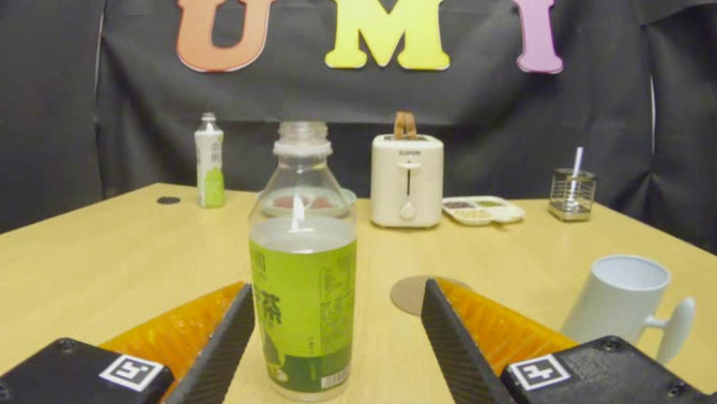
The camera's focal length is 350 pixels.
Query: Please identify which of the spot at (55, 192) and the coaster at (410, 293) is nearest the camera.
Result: The coaster at (410, 293)
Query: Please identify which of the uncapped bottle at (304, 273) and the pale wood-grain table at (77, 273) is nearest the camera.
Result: The uncapped bottle
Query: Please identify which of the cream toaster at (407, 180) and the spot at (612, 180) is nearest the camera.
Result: The cream toaster at (407, 180)
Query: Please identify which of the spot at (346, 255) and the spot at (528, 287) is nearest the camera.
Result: The spot at (346, 255)
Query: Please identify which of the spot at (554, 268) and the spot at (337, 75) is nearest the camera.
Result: The spot at (554, 268)
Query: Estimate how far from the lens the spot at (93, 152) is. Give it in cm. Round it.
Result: ~76 centimeters
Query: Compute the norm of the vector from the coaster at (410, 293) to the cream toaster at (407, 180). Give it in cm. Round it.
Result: ~25 centimeters
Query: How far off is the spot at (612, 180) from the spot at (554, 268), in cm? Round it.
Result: ~69 centimeters
